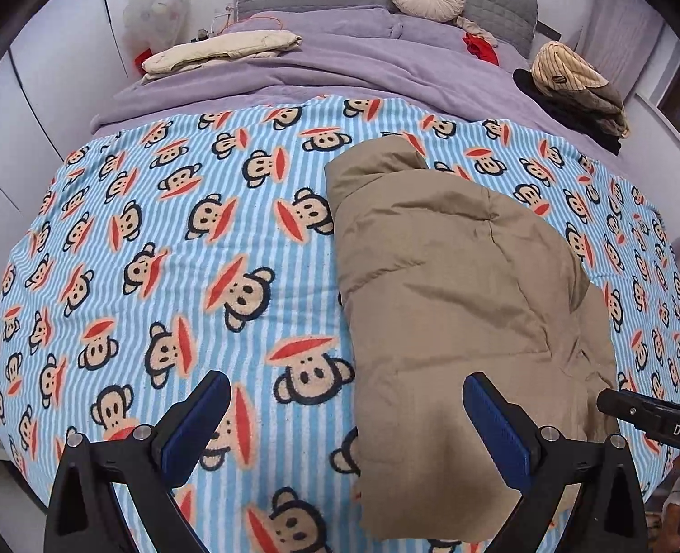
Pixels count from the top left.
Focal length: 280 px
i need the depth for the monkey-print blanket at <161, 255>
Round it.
31 centimetres

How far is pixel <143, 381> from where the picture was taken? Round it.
23 centimetres

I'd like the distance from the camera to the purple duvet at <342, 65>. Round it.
47 centimetres

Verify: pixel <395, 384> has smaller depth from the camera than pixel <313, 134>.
Yes

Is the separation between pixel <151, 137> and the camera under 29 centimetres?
No

